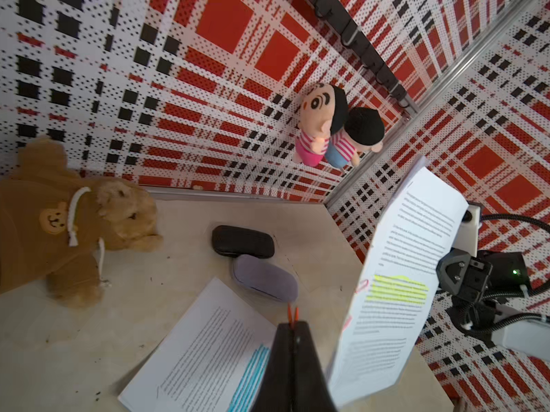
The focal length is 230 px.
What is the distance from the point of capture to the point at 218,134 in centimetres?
53.6

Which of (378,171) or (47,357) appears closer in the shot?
(47,357)

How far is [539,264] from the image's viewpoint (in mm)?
560

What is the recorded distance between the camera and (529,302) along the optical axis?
22.54 inches

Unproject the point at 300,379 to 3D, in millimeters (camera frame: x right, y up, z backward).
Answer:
(8, -46, -66)

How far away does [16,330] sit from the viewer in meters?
0.29

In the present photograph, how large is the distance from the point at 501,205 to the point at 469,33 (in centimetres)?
46.6

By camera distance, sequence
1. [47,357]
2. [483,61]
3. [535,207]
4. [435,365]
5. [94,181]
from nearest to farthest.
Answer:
[47,357]
[94,181]
[535,207]
[483,61]
[435,365]

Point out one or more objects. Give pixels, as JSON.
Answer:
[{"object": "small orange-red wire paperclip", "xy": [293, 313]}]

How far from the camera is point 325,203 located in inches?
40.22

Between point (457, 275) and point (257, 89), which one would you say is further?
point (257, 89)

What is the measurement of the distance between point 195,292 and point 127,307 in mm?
104

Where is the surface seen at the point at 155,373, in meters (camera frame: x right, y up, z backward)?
(-0.161, -0.213, -0.328)

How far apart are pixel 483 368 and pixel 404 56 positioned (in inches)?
33.89

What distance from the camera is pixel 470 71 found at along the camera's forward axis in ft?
2.21

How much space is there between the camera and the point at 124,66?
0.36 metres

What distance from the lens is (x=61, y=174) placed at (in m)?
0.33

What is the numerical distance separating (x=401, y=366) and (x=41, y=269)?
0.50 m
